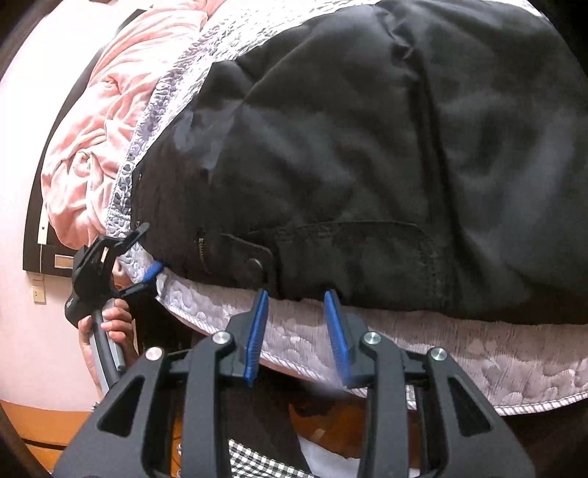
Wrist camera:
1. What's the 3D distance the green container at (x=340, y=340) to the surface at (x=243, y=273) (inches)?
No green container in view, so I can't say.
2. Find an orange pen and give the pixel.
The camera can't see the orange pen from here.
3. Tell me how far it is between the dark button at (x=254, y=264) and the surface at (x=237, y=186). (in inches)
2.1in
